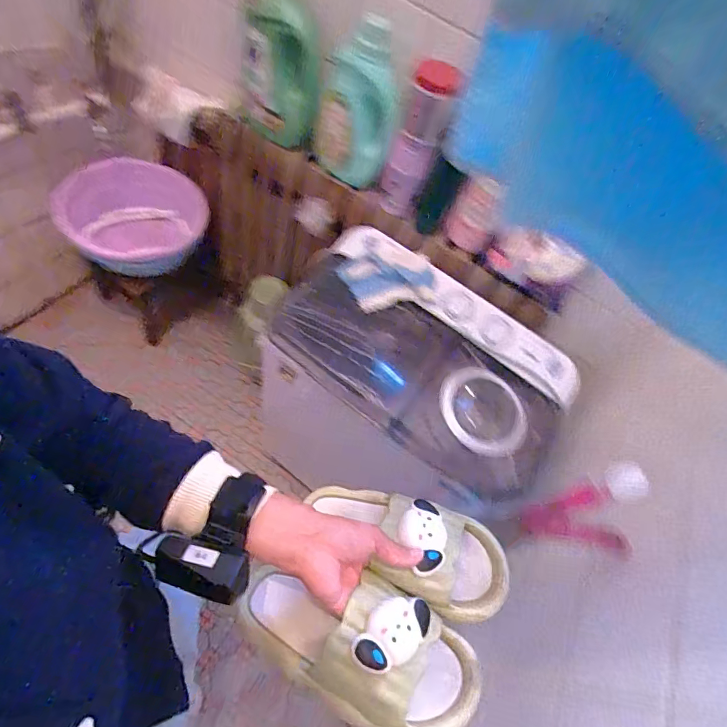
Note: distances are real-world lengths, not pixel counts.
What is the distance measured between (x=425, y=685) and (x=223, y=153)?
111.7cm

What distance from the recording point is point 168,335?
4.518ft

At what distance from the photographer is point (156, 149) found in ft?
3.589

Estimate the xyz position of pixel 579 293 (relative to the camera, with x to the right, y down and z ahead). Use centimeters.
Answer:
(43.5, -14.1, 86.0)

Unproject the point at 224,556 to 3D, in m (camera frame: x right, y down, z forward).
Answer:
(-0.103, 0.143, 0.315)

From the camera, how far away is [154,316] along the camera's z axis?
1.368 meters

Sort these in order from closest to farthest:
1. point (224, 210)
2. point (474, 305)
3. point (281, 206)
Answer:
point (474, 305) < point (281, 206) < point (224, 210)

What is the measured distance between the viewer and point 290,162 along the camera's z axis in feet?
3.146

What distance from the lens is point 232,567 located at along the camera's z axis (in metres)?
0.312

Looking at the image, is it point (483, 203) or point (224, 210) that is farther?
point (224, 210)

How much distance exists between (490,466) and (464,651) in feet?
1.186

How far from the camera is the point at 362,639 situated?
0.354 meters

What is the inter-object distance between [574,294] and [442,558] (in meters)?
0.666

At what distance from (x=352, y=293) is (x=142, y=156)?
0.724 meters

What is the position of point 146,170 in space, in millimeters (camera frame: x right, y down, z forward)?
(-589, -524, 1158)

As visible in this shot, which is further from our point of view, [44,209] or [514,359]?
[44,209]

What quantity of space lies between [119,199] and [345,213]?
2.369 ft

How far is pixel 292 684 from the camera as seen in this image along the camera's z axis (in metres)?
1.055

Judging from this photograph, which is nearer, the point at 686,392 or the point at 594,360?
the point at 686,392

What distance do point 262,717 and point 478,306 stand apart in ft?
3.533

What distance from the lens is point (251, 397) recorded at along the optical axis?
4.732 feet

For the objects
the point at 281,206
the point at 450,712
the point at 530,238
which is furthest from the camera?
the point at 281,206

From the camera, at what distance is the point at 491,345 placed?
0.862 meters
